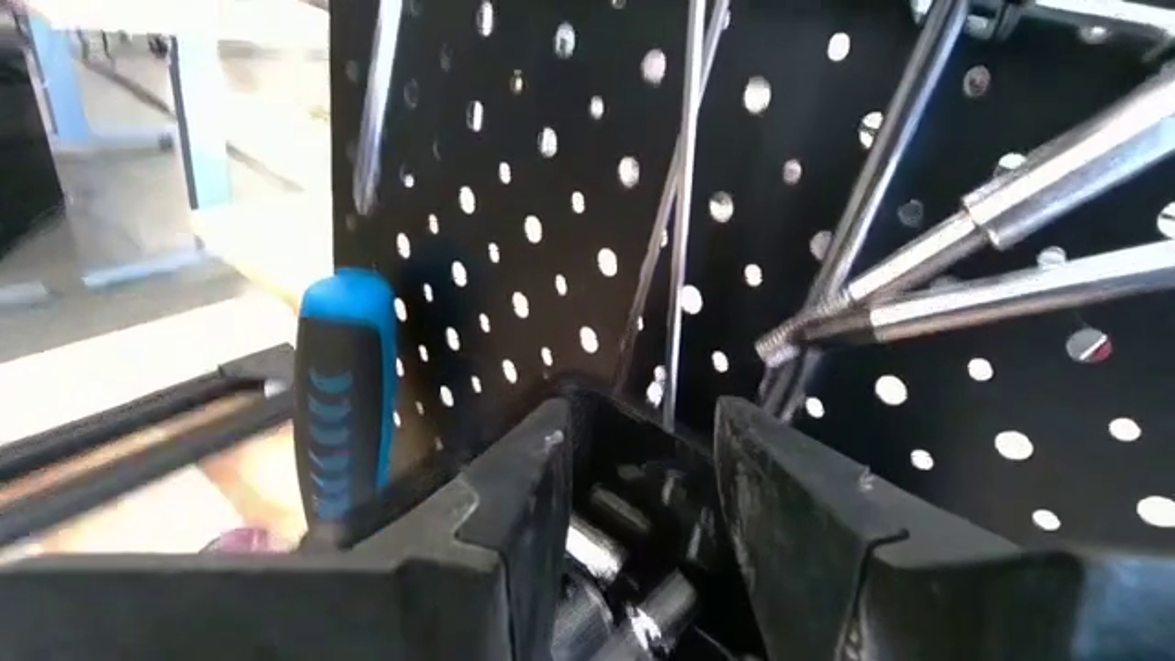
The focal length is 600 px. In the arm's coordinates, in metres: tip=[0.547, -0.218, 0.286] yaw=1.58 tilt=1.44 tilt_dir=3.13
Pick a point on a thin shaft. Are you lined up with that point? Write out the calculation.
Thin shaft: at (691, 94)
Where the gripper would land if lowered vertically: (590, 642)
Error right in the image ≈ 0.005 m
Error up in the image ≈ 0.054 m
Image right, in the arm's axes = (cos(yaw), sin(yaw)) = (cos(1.58), sin(1.58)) = (-0.009, 1.000)
Image up, in the arm's axes = (-sin(yaw), cos(yaw)) = (-1.000, -0.009)
Move = error right × image right + error up × image up = 0.005 × (-0.009, 1.000) + 0.054 × (-1.000, -0.009) = (-0.054, 0.005) m
Goal = tip + move = (0.547, -0.218) + (-0.054, 0.005) = (0.493, -0.213) m
Distance to move = √((-0.054)² + 0.005²) = 0.054 m
Lined up (within 0.02 m)? 0.054 ≥ 0.02, so no
